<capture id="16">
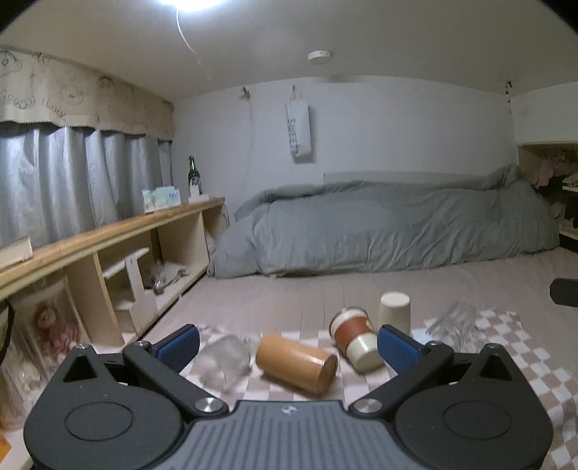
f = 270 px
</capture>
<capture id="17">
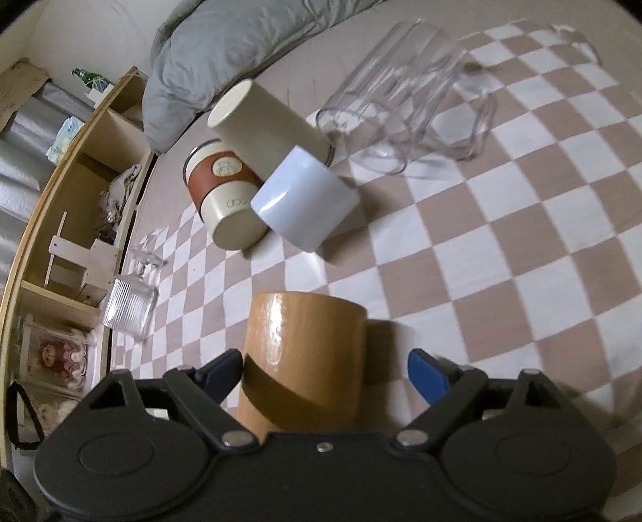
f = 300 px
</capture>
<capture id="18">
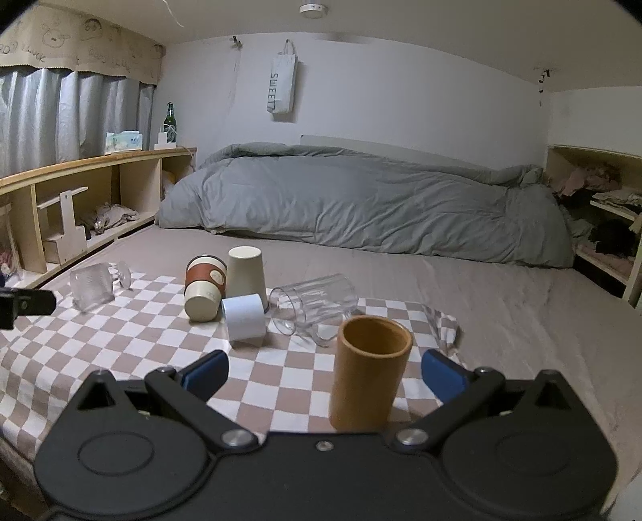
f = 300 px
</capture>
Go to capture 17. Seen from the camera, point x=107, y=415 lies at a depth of 53 mm.
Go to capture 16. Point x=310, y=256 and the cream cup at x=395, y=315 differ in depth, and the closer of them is the cream cup at x=395, y=315.
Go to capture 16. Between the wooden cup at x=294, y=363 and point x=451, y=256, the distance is 988 mm.
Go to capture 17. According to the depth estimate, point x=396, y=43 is 173 mm from the camera.
